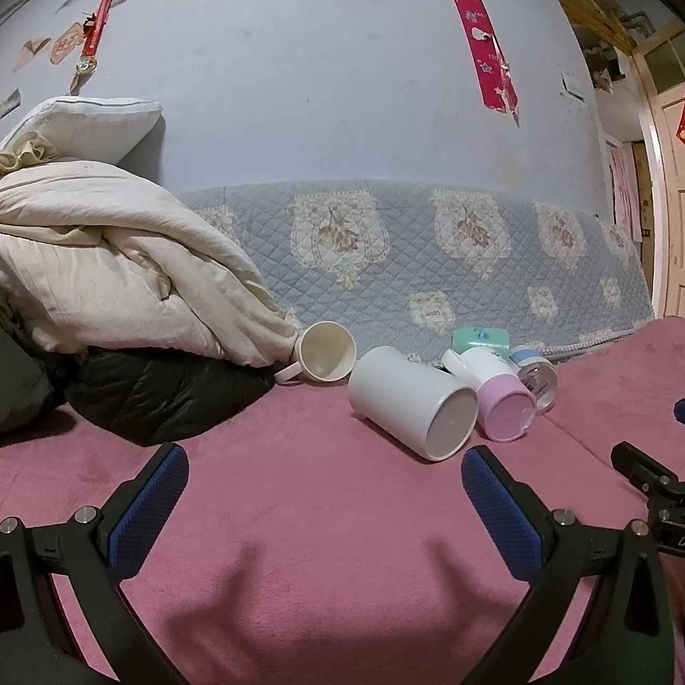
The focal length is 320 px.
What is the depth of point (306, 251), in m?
0.602
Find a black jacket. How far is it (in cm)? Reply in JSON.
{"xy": [156, 393], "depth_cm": 29.5}
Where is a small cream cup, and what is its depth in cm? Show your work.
Position in the image: (327, 352)
Edges: (315, 382), (316, 323)
Size in the image = sqrt((316 - 315)**2 + (382 - 323)**2) = 59 px
Actual size ~ 8.2 cm
Distance = focal length * actual size / size in the image = 320 * 8.2 / 59 = 44.5 cm
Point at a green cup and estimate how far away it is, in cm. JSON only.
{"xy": [477, 338], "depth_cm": 44.6}
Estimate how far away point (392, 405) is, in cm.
28.2
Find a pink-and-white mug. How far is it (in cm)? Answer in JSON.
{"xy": [504, 403], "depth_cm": 28.6}
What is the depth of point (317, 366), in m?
0.455
